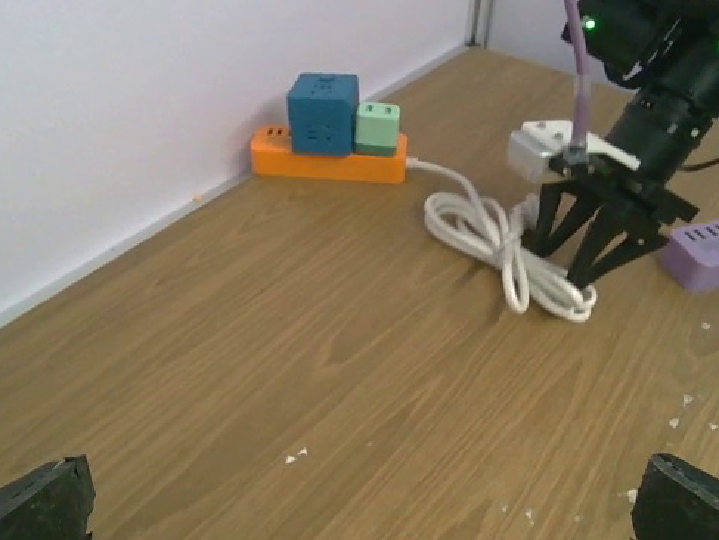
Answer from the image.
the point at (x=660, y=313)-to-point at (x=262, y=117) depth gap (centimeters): 16
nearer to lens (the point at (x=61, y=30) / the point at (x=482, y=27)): point at (x=61, y=30)
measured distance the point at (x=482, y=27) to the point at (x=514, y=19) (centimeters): 5
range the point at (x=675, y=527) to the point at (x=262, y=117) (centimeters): 59
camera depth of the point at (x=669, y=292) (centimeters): 48
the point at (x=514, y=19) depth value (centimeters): 84
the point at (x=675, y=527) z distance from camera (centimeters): 8
